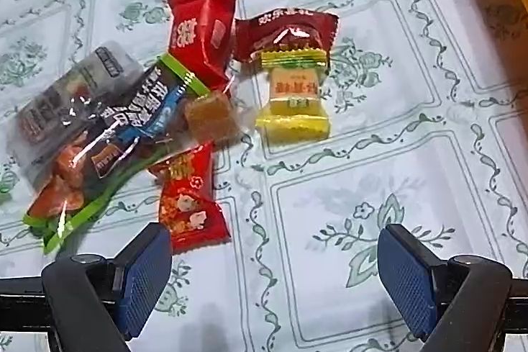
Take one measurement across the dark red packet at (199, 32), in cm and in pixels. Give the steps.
Real size ~ 3.1 cm
Edge pixels: (171, 30), (230, 36)
Size in pixels = sqrt((230 - 171)**2 + (36 - 30)**2) = 59 px
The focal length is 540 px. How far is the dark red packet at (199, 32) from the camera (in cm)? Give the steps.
Distance from the camera = focal length * real size / size in pixels = 540 * 3.1 / 59 = 28.4 cm
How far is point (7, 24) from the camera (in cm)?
36.8
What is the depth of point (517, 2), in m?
0.256
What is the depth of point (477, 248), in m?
0.192
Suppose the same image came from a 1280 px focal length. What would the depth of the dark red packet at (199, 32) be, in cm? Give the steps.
Distance from the camera = focal length * real size / size in pixels = 1280 * 3.1 / 59 = 67.3 cm
